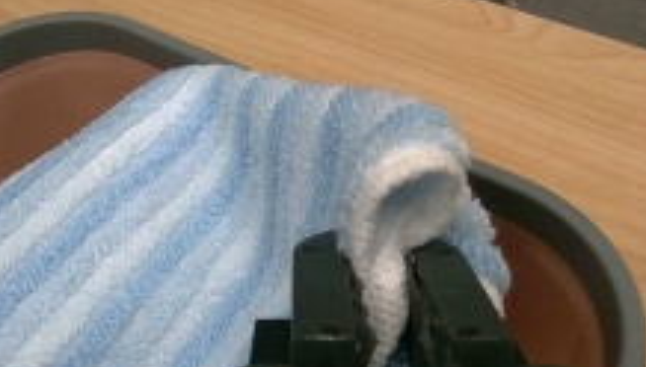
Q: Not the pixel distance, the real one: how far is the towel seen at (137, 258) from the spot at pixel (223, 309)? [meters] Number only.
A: 0.026
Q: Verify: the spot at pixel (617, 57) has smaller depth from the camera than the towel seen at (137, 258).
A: no
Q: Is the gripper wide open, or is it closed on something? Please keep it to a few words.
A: Closed on the fabric
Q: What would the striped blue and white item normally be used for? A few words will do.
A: Drying or wiping things
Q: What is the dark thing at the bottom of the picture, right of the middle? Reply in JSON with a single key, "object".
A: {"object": "robot gripper"}
